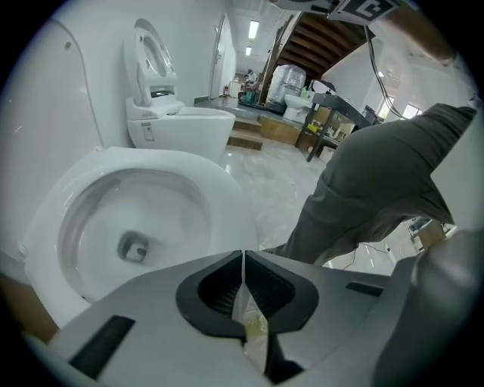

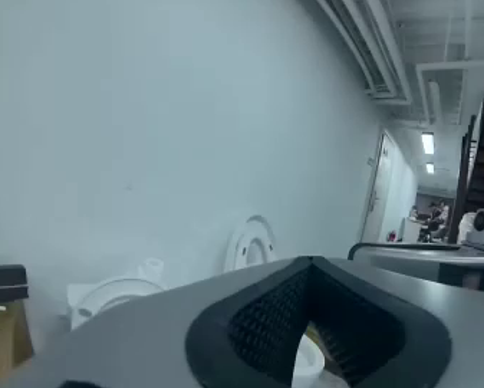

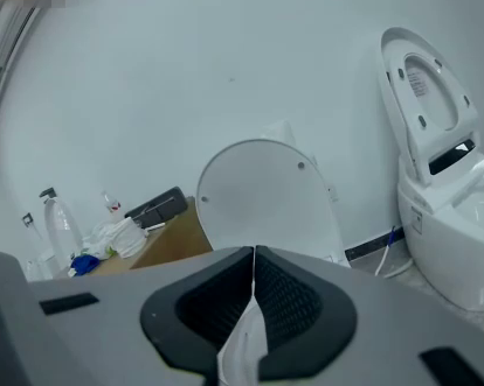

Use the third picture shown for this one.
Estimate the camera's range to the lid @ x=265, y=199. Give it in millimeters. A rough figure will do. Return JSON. {"value_mm": 463}
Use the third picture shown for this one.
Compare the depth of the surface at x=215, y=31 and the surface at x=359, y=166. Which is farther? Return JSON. {"value": "surface at x=359, y=166"}
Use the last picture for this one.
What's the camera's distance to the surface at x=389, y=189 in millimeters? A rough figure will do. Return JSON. {"value_mm": 685}
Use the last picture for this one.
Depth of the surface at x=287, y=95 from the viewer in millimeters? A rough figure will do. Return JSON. {"value_mm": 599}
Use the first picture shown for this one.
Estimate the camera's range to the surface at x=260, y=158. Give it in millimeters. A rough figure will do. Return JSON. {"value_mm": 1132}
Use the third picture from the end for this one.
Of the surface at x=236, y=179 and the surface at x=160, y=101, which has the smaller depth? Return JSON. {"value": "surface at x=160, y=101"}
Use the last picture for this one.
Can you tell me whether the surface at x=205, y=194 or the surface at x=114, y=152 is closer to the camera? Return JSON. {"value": "surface at x=205, y=194"}
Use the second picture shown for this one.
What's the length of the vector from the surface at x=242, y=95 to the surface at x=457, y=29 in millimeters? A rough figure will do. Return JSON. {"value_mm": 1915}
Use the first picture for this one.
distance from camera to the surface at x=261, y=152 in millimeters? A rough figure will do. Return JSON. {"value_mm": 1247}
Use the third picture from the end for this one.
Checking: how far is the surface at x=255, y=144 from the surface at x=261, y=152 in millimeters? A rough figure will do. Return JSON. {"value_mm": 117}
